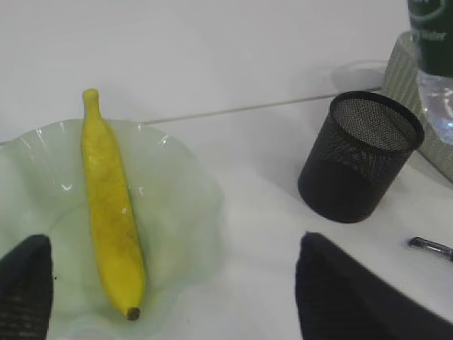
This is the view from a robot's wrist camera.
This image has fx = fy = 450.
The remaining forward travel before the fingers are even with the pen seen at (x=451, y=254) is 11 inches.
Looking down the gripper's axis, the fingertips are behind the banana seen at (x=114, y=232) by 9 inches.
To grasp the banana seen at (x=114, y=232), the jaws have to slide left.
Relative to the jaws, the side-to-side position of the pen seen at (x=451, y=254) is 10 inches right.
